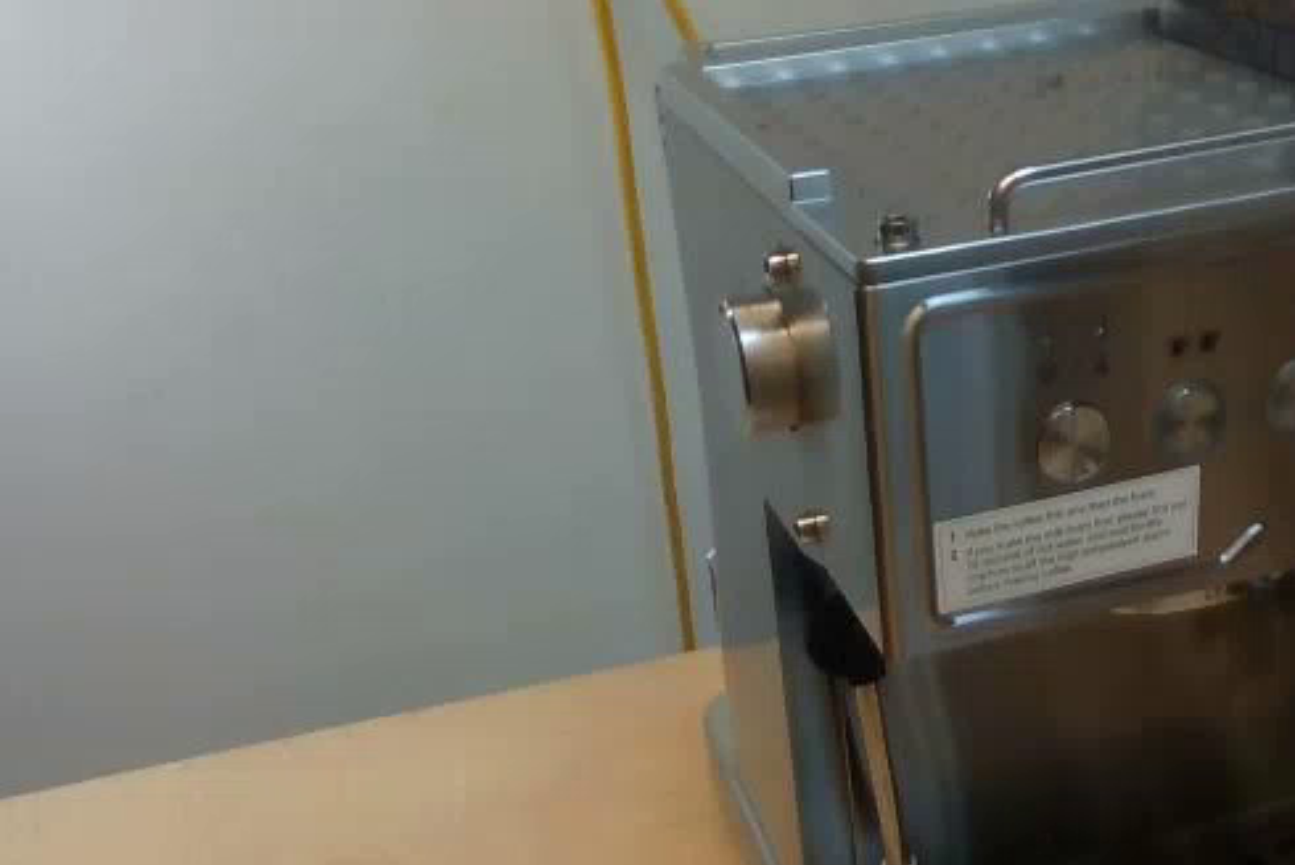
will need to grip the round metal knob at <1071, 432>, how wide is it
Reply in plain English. I'd say 17 millimetres.
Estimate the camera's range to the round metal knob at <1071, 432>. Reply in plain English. That's 371 millimetres.
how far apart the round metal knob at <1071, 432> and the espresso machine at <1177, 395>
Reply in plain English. Just about 27 millimetres.
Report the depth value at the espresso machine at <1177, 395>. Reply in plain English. Depth: 376 millimetres.
